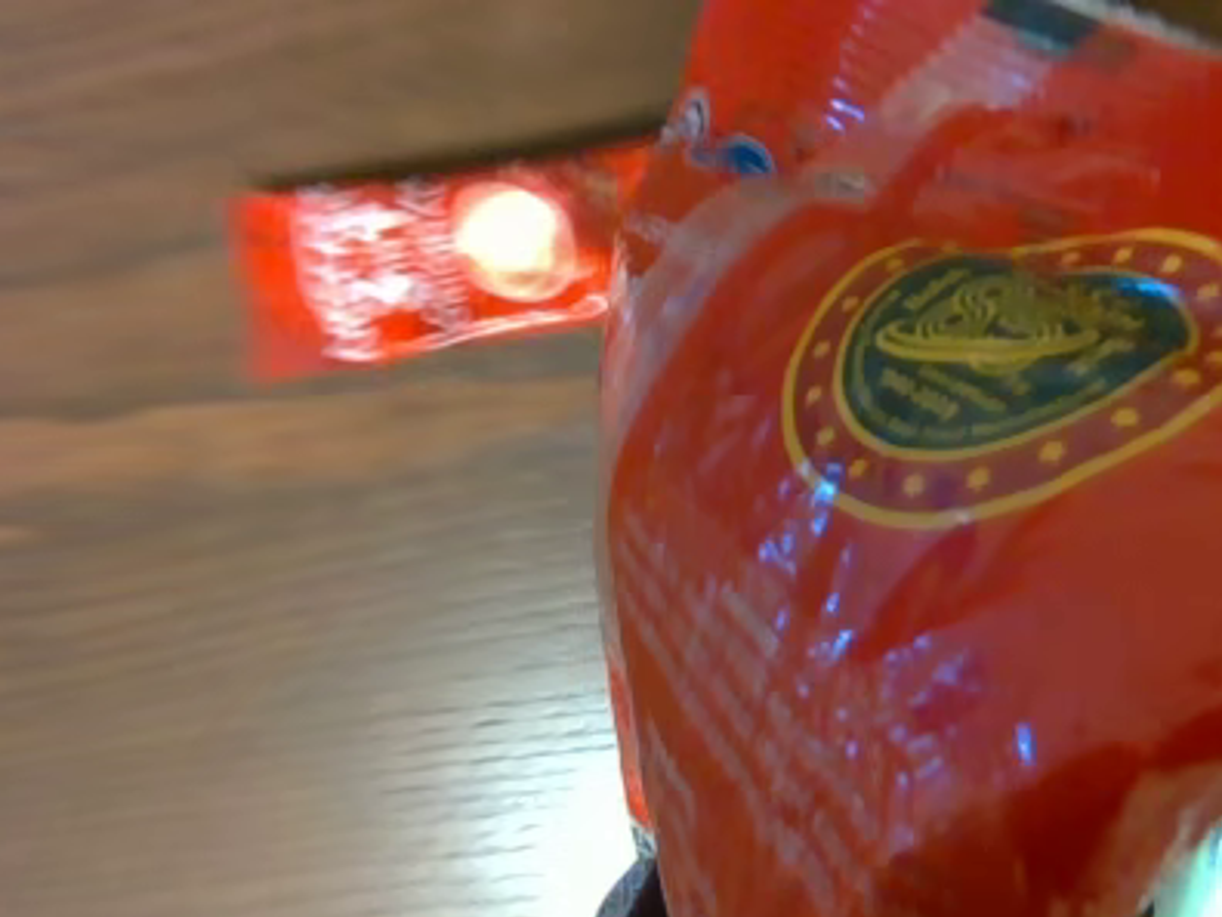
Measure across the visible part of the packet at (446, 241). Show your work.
True span ≈ 2.8 cm
Endpoints: (438, 174), (459, 342)
Span in pixels = √((459 − 438)² + (342 − 174)²) = 169 px
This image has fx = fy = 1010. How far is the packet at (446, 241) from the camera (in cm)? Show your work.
Depth = focal length × true span / span in pixels = 1010 × 2.8 / 169 = 16.7 cm
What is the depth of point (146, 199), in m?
0.181
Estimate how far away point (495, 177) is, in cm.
16.7
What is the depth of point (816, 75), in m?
0.167
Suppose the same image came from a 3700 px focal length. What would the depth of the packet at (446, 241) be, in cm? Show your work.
Depth = focal length × true span / span in pixels = 3700 × 2.8 / 169 = 61.3 cm
